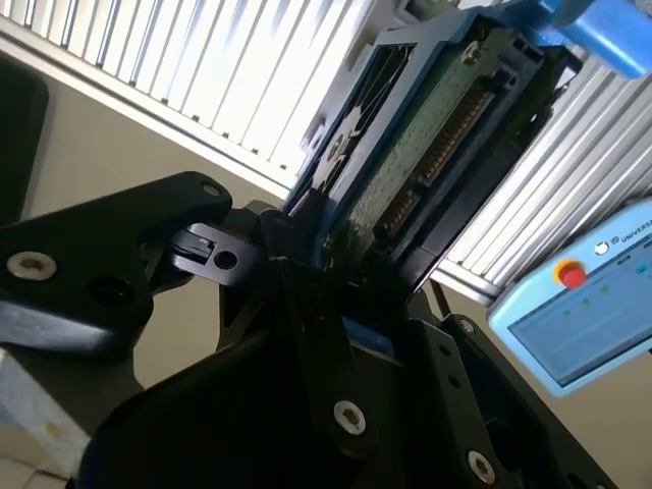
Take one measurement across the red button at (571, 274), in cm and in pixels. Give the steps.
Actual size ≈ 3.1 cm
Edge pixels: (563, 266), (581, 284)
Size in pixels = √((581 − 563)² + (284 − 266)²) = 25 px
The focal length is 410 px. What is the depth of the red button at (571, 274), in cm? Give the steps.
Distance = focal length × actual size / size in pixels = 410 × 3.1 / 25 = 50.8 cm
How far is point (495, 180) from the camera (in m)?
0.101
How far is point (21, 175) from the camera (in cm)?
142.3
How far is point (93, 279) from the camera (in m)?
0.071
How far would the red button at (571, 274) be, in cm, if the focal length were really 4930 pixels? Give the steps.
Distance = focal length × actual size / size in pixels = 4930 × 3.1 / 25 = 611.3 cm
